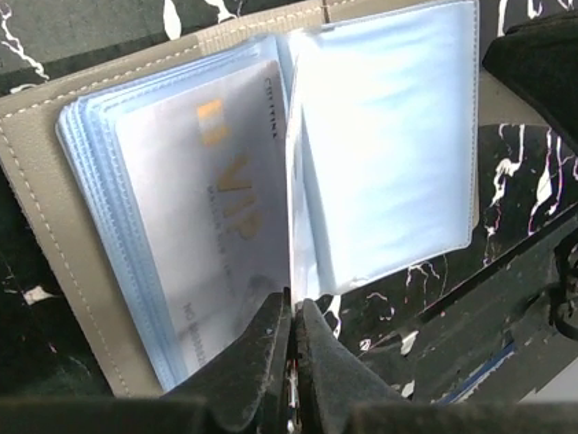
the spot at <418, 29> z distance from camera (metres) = 0.166
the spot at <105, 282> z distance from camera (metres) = 0.154
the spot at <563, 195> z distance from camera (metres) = 0.302
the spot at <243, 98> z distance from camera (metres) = 0.154
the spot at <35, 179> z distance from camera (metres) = 0.135
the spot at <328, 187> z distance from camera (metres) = 0.178
